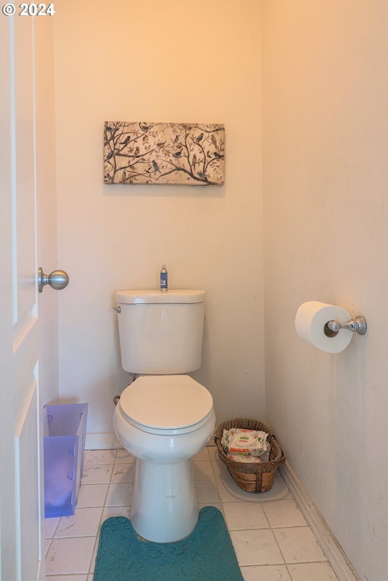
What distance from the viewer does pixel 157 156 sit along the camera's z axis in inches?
71.1

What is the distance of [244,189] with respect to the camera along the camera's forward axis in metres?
1.89

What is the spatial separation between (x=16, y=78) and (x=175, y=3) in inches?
63.4

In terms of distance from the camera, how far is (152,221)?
1861 mm

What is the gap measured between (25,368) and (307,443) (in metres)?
1.08

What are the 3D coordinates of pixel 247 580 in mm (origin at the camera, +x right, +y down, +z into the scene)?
(161, 871, 1107)

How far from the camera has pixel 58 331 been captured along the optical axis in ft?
6.04

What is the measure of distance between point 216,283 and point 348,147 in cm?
101

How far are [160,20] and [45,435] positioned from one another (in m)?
2.04

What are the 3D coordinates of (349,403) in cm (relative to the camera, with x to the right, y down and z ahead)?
(44, 32, 104)

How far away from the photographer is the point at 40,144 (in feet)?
5.04

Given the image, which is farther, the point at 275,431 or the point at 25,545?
the point at 275,431

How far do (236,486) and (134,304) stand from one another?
2.94 ft

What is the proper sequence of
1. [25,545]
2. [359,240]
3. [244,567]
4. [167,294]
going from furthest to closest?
[167,294] > [244,567] > [359,240] > [25,545]

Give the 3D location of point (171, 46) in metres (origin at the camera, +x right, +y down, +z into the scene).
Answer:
(-0.11, -1.21, 1.83)

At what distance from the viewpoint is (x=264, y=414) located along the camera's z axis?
1939 millimetres

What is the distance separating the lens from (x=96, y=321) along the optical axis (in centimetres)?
187

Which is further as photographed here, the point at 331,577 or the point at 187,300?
the point at 187,300

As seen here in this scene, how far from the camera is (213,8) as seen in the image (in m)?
1.83

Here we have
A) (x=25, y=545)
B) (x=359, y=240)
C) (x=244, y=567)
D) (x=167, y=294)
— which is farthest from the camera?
(x=167, y=294)

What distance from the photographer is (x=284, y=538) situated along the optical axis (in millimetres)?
1271

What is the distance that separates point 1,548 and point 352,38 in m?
1.31
